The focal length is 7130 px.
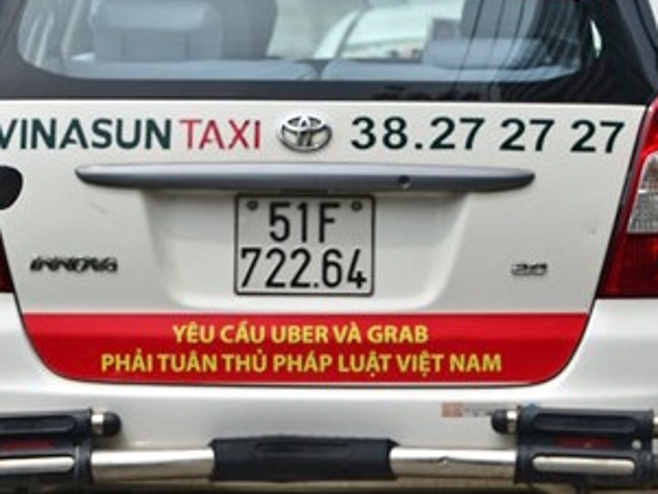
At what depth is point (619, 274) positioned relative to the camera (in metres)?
14.6

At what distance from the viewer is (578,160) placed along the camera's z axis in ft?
47.9

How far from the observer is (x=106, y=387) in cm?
1469

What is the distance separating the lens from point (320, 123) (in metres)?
14.6

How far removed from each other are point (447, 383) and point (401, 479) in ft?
0.76

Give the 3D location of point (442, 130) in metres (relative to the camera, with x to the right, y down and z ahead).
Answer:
(0.23, -0.24, 14.58)

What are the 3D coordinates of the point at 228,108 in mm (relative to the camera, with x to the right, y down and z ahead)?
(-206, -285, 14637)

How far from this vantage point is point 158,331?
14.7m

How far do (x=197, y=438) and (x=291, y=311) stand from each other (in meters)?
0.32

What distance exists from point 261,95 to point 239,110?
0.07 metres

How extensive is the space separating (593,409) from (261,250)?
0.77 meters

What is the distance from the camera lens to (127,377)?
578 inches

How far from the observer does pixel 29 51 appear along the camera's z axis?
1509 cm

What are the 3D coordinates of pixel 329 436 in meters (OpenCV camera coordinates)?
(0.00, 0.38, 14.52)

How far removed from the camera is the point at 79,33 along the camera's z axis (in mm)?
15170

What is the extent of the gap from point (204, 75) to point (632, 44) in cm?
90

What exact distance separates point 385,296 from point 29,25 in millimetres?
1100

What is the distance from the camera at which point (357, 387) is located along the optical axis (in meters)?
14.6
